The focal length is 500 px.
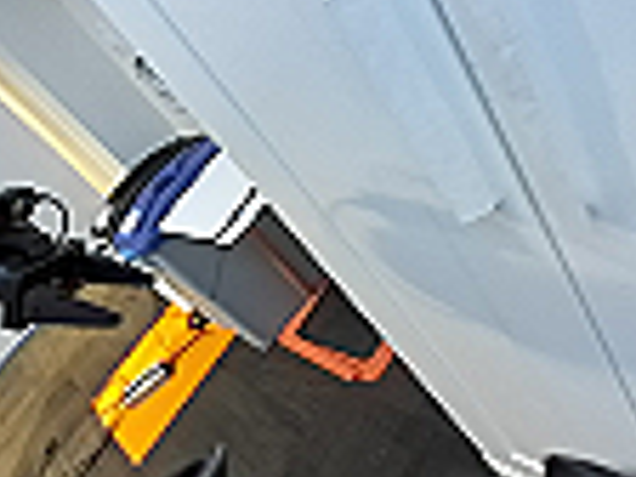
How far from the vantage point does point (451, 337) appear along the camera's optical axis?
2.254 feet

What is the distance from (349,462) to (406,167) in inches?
43.89

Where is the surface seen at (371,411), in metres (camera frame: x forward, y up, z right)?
(1.395, -0.485, 0.150)

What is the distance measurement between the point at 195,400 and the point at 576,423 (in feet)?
4.861

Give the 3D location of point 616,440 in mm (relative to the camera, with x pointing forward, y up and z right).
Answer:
(626, -250, 369)

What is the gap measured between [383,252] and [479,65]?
31.6 centimetres

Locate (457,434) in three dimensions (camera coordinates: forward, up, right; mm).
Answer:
(1223, -478, 339)

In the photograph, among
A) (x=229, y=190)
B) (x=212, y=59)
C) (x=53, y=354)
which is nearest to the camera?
(x=212, y=59)

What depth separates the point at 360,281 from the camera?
71.8 cm

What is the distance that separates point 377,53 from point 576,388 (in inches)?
18.43

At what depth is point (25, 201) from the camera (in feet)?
1.564

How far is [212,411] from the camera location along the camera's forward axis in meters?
1.751

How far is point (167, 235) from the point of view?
1492 millimetres

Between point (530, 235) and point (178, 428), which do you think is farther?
point (178, 428)

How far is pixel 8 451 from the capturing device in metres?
2.327

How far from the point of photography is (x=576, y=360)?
0.524 m

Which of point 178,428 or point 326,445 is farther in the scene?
point 178,428

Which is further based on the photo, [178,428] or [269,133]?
[178,428]

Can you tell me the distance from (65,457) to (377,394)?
145.7cm

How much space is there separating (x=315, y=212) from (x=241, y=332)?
1.238 m

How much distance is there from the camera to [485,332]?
1.987 feet

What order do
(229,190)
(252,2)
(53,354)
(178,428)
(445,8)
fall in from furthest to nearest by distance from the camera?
(53,354) > (178,428) > (229,190) > (252,2) > (445,8)

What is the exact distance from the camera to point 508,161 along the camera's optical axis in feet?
1.160
